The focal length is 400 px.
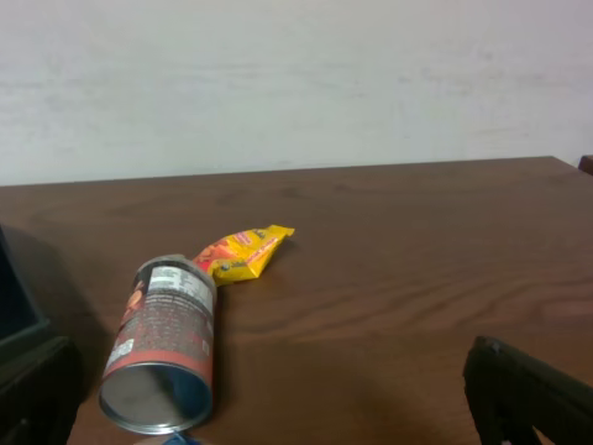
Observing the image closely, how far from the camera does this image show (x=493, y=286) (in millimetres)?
390

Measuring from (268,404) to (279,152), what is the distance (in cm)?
39.6

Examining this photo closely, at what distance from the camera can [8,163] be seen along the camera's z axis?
54.1 centimetres

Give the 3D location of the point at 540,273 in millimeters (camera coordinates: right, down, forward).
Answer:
(238, 50, 407)

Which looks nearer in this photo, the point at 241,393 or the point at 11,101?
the point at 241,393

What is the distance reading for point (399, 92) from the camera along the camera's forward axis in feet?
1.889

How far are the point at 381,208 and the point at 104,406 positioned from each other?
0.383 m

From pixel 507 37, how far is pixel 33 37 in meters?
0.617

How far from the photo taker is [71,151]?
0.546 m

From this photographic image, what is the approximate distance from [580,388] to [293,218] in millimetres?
422

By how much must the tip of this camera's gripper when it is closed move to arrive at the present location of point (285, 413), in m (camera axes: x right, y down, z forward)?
(0.000, 0.093, 0.173)

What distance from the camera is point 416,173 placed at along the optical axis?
23.98 inches

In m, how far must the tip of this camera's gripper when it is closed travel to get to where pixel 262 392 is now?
0.206

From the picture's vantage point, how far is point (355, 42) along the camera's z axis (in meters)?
0.532

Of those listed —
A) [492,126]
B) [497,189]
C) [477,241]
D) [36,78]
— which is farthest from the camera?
[492,126]

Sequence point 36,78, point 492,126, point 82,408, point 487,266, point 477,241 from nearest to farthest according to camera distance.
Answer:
1. point 82,408
2. point 487,266
3. point 477,241
4. point 36,78
5. point 492,126

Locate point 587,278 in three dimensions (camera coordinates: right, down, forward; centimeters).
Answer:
(27.9, 5.4, 40.4)

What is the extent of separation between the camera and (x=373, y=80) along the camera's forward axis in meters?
0.563

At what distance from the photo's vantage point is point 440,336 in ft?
1.088

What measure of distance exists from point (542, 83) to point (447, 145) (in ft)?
0.501

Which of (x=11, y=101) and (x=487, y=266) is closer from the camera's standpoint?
(x=487, y=266)

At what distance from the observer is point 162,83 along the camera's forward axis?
51.9 centimetres

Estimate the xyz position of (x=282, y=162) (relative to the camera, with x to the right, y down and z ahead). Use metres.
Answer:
(-0.022, -0.090, 0.604)

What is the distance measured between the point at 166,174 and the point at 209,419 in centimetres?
40.6

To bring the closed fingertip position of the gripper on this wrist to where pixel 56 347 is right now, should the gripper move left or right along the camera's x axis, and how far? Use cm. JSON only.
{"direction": "left", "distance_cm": 4.5}

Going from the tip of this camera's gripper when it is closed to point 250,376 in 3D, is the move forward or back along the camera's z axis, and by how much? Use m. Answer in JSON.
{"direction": "forward", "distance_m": 0.197}

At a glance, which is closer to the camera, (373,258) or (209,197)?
(373,258)
